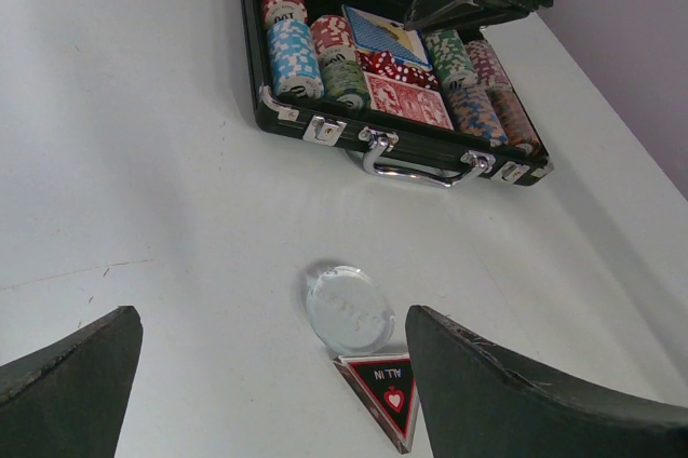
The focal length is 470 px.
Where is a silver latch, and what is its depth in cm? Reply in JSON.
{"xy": [325, 130], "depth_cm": 35.4}
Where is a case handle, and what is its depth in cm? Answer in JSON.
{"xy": [379, 139], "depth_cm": 36.4}
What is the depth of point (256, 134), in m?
0.370
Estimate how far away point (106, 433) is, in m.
0.119
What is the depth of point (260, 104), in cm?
34.6
